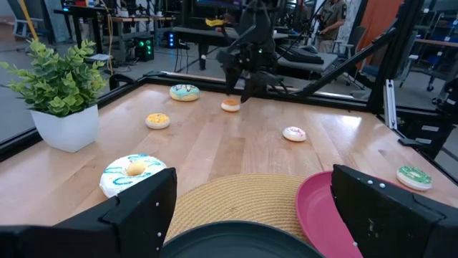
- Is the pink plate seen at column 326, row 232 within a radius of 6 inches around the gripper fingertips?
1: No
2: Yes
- 1
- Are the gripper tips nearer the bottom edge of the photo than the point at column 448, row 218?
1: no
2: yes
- 1
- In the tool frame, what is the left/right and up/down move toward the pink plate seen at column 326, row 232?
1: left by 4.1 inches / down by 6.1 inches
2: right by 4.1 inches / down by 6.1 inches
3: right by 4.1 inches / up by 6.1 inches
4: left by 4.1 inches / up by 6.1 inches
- 2
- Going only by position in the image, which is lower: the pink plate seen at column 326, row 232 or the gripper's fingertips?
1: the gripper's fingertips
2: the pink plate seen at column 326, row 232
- 2
